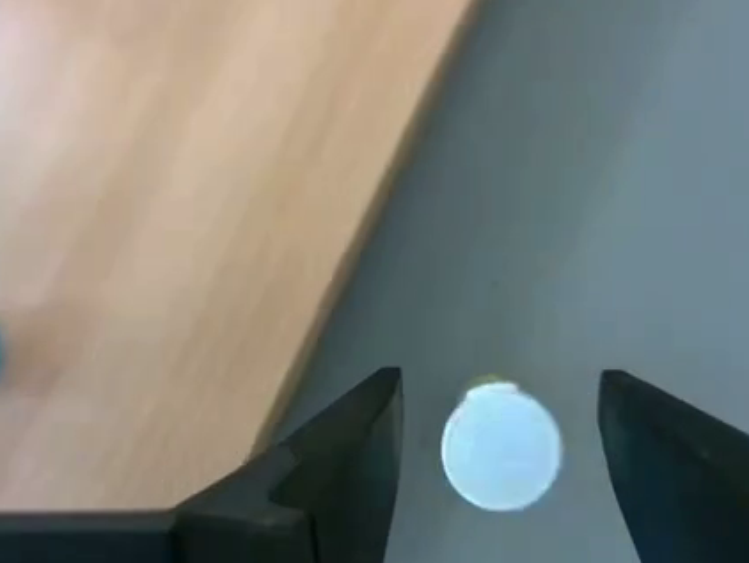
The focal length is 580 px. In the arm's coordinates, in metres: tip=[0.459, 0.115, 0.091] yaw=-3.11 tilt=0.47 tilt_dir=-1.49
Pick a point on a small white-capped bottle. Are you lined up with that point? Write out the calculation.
Small white-capped bottle: at (501, 448)
Spot straight below the gripper: (501, 393)
Error right in the picture ≈ 0.001 m
Error up in the picture ≈ -0.011 m
Picture right, in the arm's axes = (cos(yaw), sin(yaw)) = (cos(-3.11), sin(-3.11)) = (-1.000, -0.032)
Picture up, in the arm's axes = (-sin(yaw), cos(yaw)) = (0.032, -1.000)
Move = error right * picture right + error up * picture up = 0.001 * (-1.000, -0.032) + (-0.011) * (0.032, -1.000) = (-0.001, 0.011) m
New position = tip + move = (0.459, 0.115) + (-0.001, 0.011) = (0.458, 0.126) m
Distance to move = sqrt((-0.001)^2 + 0.011^2) = 0.011 m
Lined up (within 0.02 m)? 0.011 < 0.02, so yes
